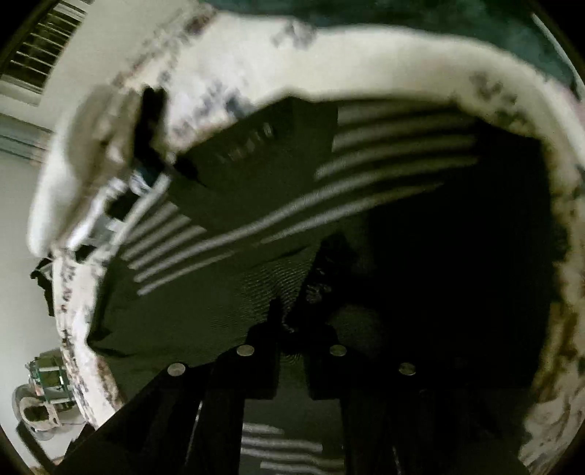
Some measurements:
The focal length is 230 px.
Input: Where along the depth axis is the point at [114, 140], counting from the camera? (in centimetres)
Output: around 21.9 centimetres
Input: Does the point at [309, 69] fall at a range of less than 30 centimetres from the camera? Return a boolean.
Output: true
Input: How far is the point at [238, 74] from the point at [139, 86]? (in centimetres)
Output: around 39.5 centimetres
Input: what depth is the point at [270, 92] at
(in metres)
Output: around 0.214 metres
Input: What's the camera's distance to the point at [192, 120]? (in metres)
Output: around 0.253 metres
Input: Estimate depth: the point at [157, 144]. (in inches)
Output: around 10.9 inches
